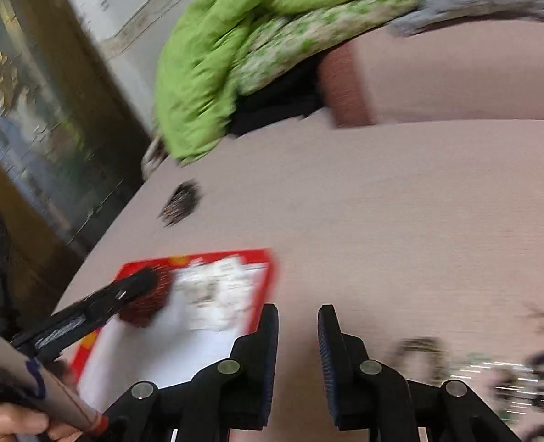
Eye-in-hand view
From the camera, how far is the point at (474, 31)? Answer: 31 cm.
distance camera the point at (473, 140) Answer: 33 cm.
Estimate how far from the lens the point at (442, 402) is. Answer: 6 cm.
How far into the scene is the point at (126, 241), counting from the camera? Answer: 54 cm.
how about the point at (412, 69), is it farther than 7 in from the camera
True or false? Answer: True.
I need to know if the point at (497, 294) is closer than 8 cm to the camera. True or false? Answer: False.
